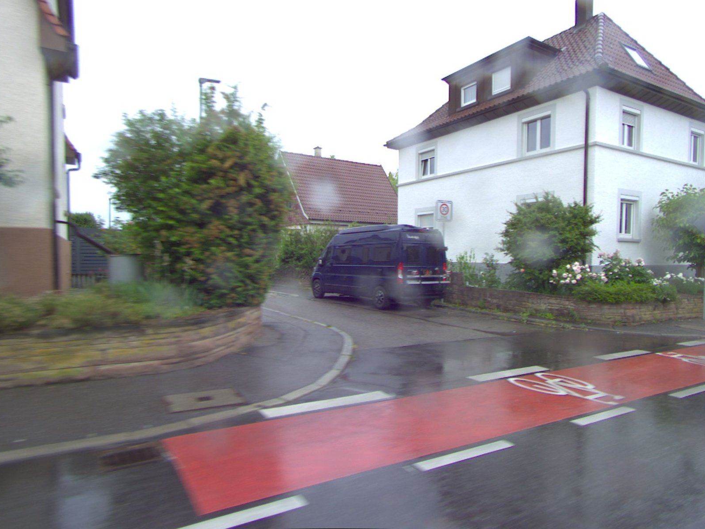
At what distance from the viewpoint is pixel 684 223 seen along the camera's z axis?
14565mm

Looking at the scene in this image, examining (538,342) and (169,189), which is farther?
(538,342)

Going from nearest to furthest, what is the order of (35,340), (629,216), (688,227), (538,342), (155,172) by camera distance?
(35,340) < (155,172) < (538,342) < (688,227) < (629,216)

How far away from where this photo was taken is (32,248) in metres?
6.41

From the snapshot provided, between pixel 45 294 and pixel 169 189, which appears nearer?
pixel 45 294

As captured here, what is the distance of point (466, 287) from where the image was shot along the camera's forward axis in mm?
14302

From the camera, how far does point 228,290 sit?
6796mm

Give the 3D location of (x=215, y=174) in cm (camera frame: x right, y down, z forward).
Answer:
(-208, -132, 653)

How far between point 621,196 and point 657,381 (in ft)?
20.3

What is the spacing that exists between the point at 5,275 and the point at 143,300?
216 centimetres

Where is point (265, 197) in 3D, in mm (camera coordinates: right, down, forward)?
(-1431, -1046, 7027)

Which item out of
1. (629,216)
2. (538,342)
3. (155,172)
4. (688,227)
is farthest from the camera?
(629,216)

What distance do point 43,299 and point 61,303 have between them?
0.93 ft

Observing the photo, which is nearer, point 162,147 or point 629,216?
point 162,147

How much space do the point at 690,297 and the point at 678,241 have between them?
2.80 metres

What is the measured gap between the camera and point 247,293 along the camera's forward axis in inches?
277

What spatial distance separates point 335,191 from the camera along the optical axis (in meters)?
32.2

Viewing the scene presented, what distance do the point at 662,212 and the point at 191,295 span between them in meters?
15.8

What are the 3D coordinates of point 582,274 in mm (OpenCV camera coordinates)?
(6230, 272, 12000)

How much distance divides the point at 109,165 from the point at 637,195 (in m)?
16.4

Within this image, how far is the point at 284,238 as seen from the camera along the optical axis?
24.1 feet

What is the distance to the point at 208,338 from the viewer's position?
5860 millimetres

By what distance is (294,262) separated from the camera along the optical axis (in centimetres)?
2423
